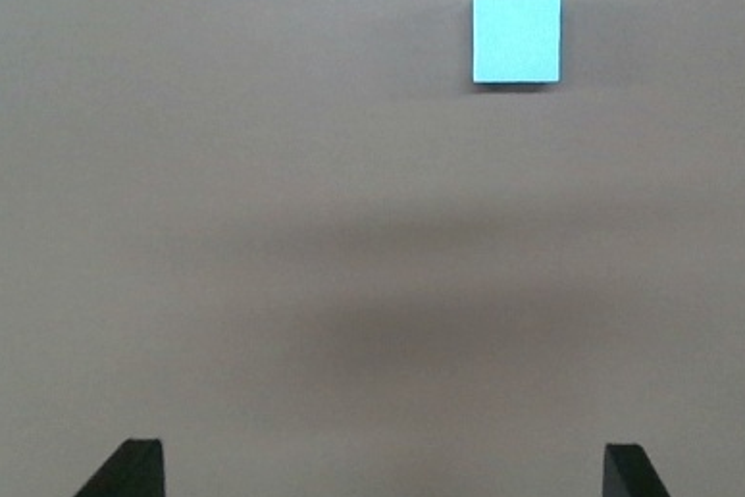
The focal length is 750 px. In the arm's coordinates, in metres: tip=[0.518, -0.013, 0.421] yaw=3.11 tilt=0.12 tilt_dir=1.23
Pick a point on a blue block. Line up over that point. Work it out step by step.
Blue block: at (514, 24)
Where the gripper would land: (440, 143)
Offset right in the picture ≈ 0.055 m
Offset up in the picture ≈ 0.090 m
Picture right, in the arm's axes = (cos(yaw), sin(yaw)) = (cos(3.11), sin(3.11)) = (-1.000, 0.032)
Picture up, in the arm's axes = (-sin(yaw), cos(yaw)) = (-0.032, -1.000)
Move = offset right · picture right + offset up · picture up = 0.055 · (-1.000, 0.032) + 0.090 · (-0.032, -1.000) = (-0.058, -0.088) m
New position = tip + move = (0.518, -0.013) + (-0.058, -0.088) = (0.460, -0.101) m
Length of the move = √((-0.058)² + (-0.088)²) = 0.105 m
Lined up before the move (within 0.02 m)? 0.105 ≥ 0.02, so no
